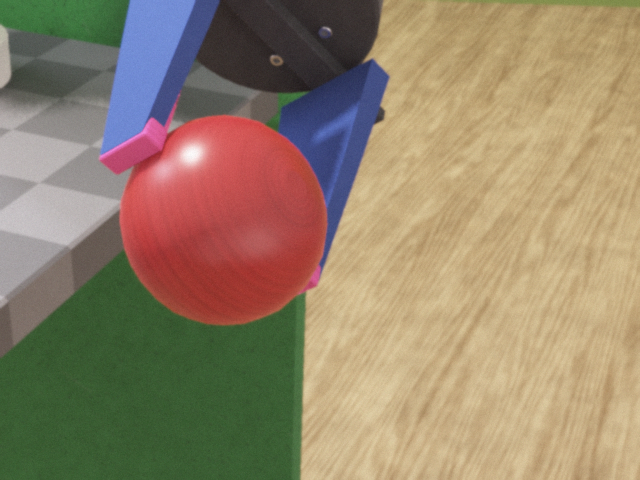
For the spot at pixel (x=387, y=110) and the spot at pixel (x=537, y=278), whose distance to the camera is larger?
=> The spot at pixel (x=387, y=110).
Farther one, the spot at pixel (x=353, y=14) or the spot at pixel (x=263, y=206)?
=> The spot at pixel (x=353, y=14).
Tell me: the spot at pixel (x=285, y=459) or the spot at pixel (x=357, y=114), which is nearer the camera?
=> The spot at pixel (x=357, y=114).
How far away does the spot at pixel (x=78, y=443) sit from the point where this was shot? (in cm) No need to be exact.
=> Roughly 110 centimetres.
Distance, the spot at pixel (x=537, y=278) to the spot at pixel (x=78, y=443)? (in cm) No need to be exact.
=> Roughly 125 centimetres.
Give the 3D distance separating the spot at pixel (x=285, y=459) and the spot at pixel (x=353, y=14). (in cm) No need to be exact.
=> Roughly 64 centimetres.
What's the 3D distance the spot at pixel (x=387, y=110) to the spot at pixel (x=357, y=114)? (in cm) No need to be exact.
=> Roughly 244 centimetres.
